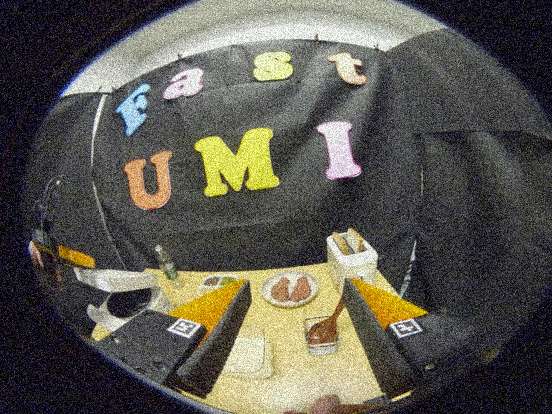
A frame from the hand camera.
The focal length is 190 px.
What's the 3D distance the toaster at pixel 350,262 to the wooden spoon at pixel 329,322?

8.3 inches.

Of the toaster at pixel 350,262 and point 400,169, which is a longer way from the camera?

Point 400,169.

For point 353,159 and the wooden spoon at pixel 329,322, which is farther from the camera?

Point 353,159.

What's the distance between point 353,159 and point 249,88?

25.4 inches.

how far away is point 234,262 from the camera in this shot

35.1 inches.

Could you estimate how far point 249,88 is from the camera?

28.1 inches.

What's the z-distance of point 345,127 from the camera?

30.0 inches.

